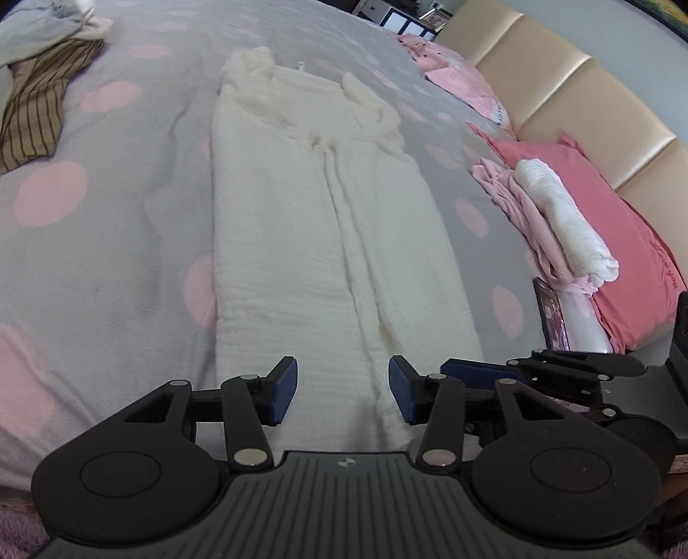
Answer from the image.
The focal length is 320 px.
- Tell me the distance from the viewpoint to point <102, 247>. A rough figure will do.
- ~17 centimeters
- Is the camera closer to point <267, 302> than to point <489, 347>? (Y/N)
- Y
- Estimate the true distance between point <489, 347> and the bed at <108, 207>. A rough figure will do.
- ~37 centimeters
